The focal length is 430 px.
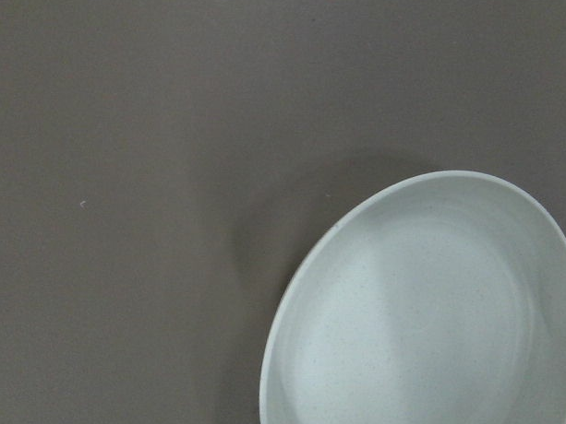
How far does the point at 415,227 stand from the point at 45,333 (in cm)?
18.8

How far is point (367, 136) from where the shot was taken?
0.744 ft

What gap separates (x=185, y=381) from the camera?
0.20m

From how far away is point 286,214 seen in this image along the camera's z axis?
0.21 metres

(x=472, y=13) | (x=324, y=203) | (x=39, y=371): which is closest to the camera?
(x=39, y=371)

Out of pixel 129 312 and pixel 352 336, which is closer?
pixel 129 312

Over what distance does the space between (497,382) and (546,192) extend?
0.405ft

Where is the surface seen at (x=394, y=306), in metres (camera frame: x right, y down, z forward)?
(0.062, 0.052, 0.238)

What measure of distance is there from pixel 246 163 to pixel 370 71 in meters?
0.08

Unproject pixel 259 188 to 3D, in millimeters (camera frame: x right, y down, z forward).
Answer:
(-11, -11, 209)

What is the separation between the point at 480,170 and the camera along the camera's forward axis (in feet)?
0.83

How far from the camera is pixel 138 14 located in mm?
186

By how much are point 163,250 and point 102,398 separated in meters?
0.07

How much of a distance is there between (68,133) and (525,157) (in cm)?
25.4

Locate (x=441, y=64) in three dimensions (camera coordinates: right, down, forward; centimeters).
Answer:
(8.8, -8.2, 23.9)

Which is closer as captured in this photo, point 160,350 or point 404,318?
point 160,350

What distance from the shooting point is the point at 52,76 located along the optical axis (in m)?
0.18

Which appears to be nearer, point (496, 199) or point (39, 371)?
point (39, 371)

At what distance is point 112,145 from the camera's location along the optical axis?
18.6 centimetres

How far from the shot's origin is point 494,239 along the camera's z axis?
10.02 inches

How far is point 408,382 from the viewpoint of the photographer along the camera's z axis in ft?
0.80

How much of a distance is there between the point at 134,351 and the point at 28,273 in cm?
5.7

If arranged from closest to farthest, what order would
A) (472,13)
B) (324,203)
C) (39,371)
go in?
(39,371) → (324,203) → (472,13)
